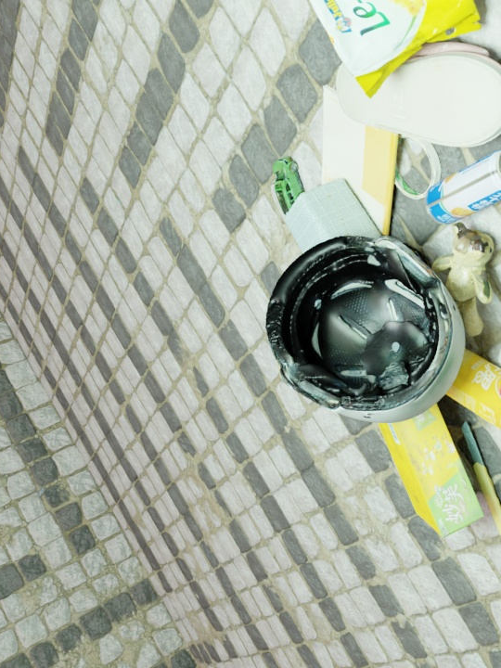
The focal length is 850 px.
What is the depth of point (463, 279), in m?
1.043
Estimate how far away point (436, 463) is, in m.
1.197
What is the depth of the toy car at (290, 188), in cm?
131.1
